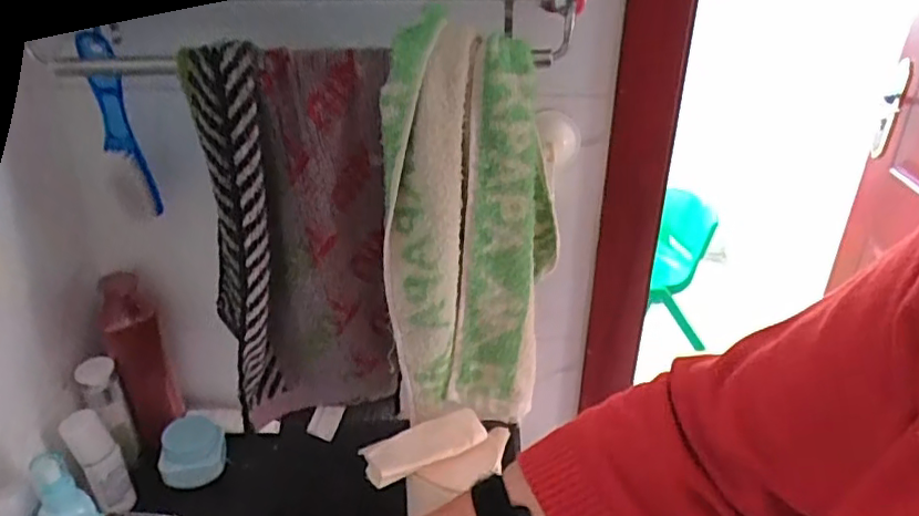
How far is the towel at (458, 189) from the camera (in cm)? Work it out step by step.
Endpoints: (437, 5), (451, 412)
Actual span ≈ 36.8 cm
Span in the image = √((451 − 437)² + (412 − 5)²) = 407 px
Focal length ≈ 650 px
Depth = focal length × actual span ÷ span in the image = 650 × 36.8 ÷ 407 = 58.8 cm
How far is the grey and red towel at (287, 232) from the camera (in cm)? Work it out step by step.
Endpoints: (280, 48), (338, 404)
Actual span ≈ 32.2 cm
Span in the image = √((338 − 280)² + (404 − 48)²) = 361 px
Depth = focal length × actual span ÷ span in the image = 650 × 32.2 ÷ 361 = 58.0 cm
